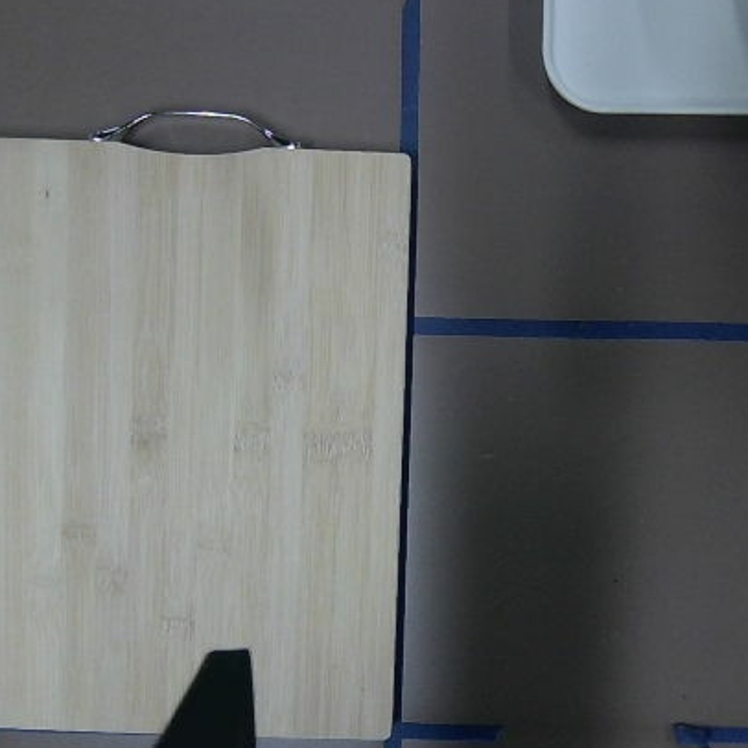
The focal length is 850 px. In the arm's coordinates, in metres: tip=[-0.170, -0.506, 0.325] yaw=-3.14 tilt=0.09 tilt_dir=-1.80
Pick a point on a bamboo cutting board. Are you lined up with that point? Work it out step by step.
Bamboo cutting board: pixel (188, 435)
Where the gripper would land: (455, 449)
Gap right in the picture ≈ -0.147 m
Gap up in the picture ≈ 0.013 m
Picture right, in the arm's axes = (cos(yaw), sin(yaw)) = (cos(-3.14), sin(-3.14)) = (-1.000, -0.002)
Picture up, in the arm's axes = (-sin(yaw), cos(yaw)) = (0.002, -1.000)
Move = gap right × picture right + gap up × picture up = -0.147 × (-1.000, -0.002) + 0.013 × (0.002, -1.000) = (0.147, -0.013) m
New position = tip + move = (-0.170, -0.506) + (0.147, -0.013) = (-0.023, -0.519) m
Length of the move = √(0.147² + (-0.013)²) = 0.148 m
Lined up (within 0.02 m)? 0.148 ≥ 0.02, so no
